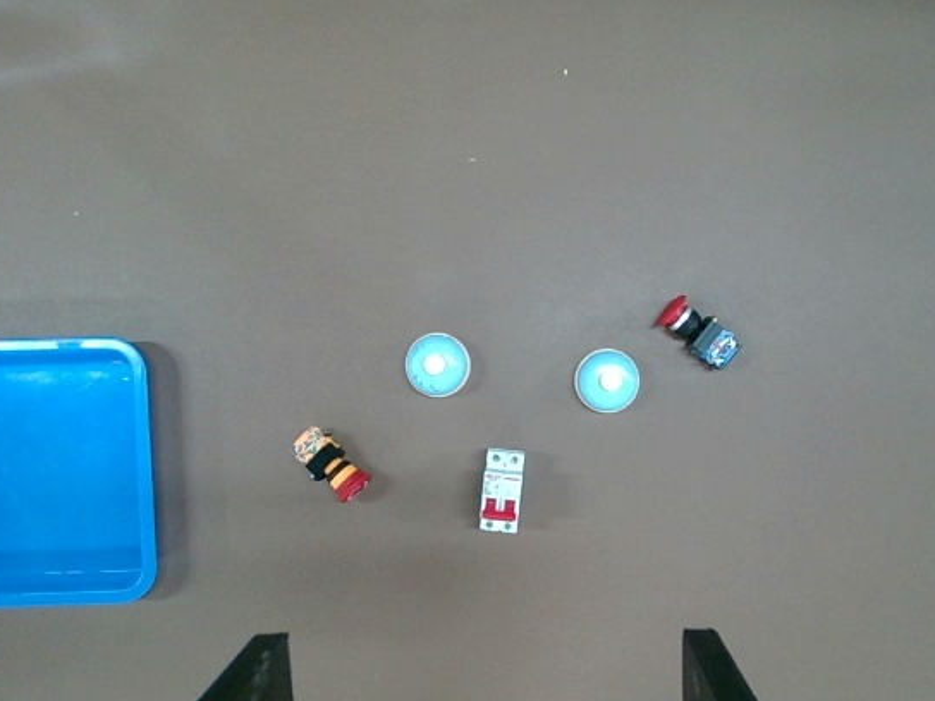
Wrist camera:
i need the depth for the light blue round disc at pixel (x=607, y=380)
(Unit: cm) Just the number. 63.3
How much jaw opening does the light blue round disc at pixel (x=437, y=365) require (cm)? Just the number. 6.2
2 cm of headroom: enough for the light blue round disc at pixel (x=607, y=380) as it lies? No.
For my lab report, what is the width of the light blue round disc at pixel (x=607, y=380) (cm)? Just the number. 6.1
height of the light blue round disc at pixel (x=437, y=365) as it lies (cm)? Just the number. 3.4
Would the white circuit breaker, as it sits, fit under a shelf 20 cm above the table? Yes.
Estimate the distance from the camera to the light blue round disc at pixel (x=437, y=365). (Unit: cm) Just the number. 63.6
